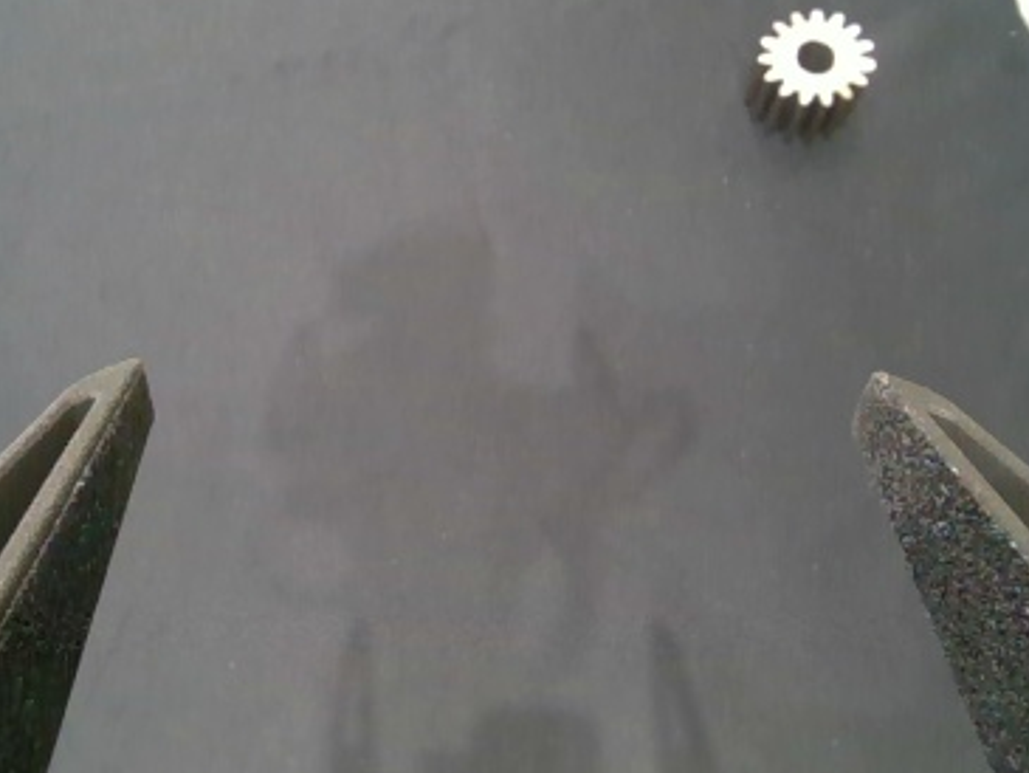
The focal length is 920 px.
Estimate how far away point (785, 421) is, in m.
0.345
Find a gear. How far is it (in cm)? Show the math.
Position in the image: (813, 66)
Edge pixels: (761, 42), (854, 100)
Apparent size = √((854 − 761)² + (100 − 42)²) = 110 px
Real size ≈ 4.2 cm
Distance = focal length × real size / apparent size = 920 × 4.2 / 110 = 35.1 cm
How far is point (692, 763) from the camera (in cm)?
31.8
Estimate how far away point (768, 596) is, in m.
0.329
